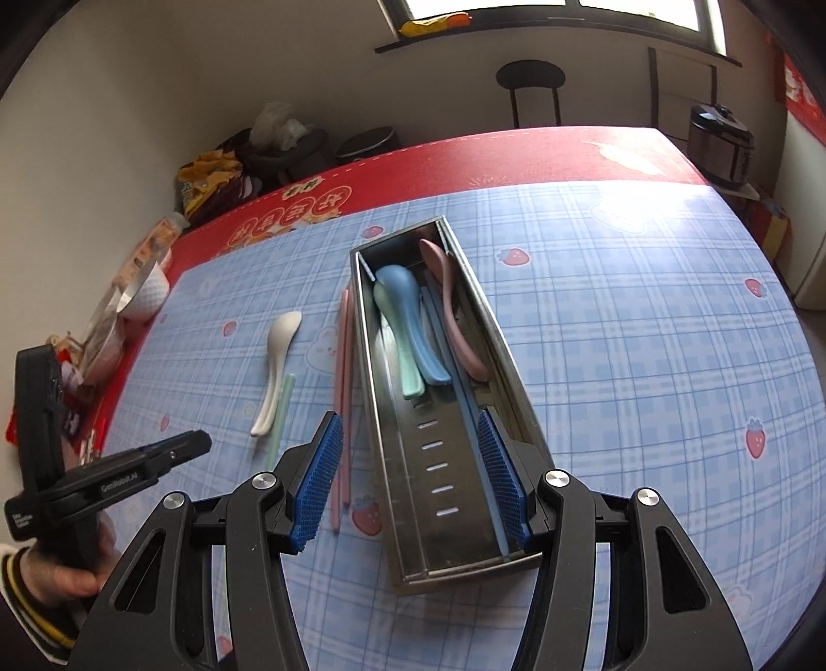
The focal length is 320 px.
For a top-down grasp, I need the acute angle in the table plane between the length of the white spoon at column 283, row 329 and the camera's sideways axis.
approximately 87 deg
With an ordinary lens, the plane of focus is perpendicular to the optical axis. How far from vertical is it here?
approximately 51 deg
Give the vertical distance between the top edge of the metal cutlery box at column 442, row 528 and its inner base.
approximately 40 millimeters
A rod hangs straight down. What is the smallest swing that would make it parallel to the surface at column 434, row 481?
approximately 88 deg
